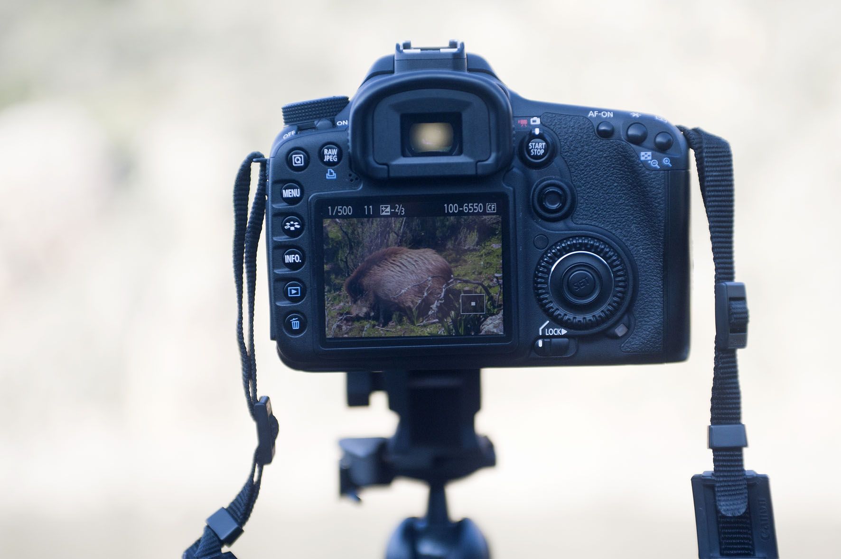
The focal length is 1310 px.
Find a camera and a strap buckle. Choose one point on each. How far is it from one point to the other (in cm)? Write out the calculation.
Camera: at (474, 226), depth ≈ 45.2 cm
Strap buckle: at (265, 429), depth ≈ 47.8 cm
Offset across the image ≈ 10.5 cm
Depth offset = 47.8 - 45.2 = 2.6 cm
Distance = √(offset across the image² + depth offset²) = √(10.5² + 2.6²) = 10.8 cm
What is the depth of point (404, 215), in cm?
45.2
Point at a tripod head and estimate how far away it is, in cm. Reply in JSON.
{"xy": [421, 455], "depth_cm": 48.0}
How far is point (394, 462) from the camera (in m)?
0.48
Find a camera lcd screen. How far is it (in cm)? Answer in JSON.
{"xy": [413, 266], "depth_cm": 45.1}
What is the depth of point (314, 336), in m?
0.46
